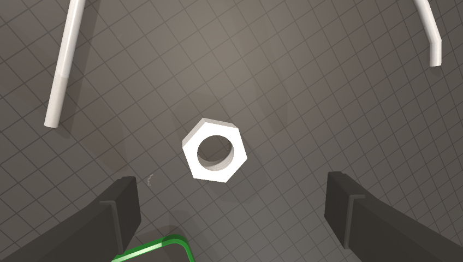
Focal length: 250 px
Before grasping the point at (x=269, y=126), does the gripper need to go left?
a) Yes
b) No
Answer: b
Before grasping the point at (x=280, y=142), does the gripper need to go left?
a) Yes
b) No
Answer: b
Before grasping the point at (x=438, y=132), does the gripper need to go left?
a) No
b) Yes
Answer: a
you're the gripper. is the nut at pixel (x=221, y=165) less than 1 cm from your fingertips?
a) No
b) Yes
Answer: a
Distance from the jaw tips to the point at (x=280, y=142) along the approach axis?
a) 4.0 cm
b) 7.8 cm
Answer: a
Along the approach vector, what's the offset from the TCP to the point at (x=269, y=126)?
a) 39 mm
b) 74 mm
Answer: a
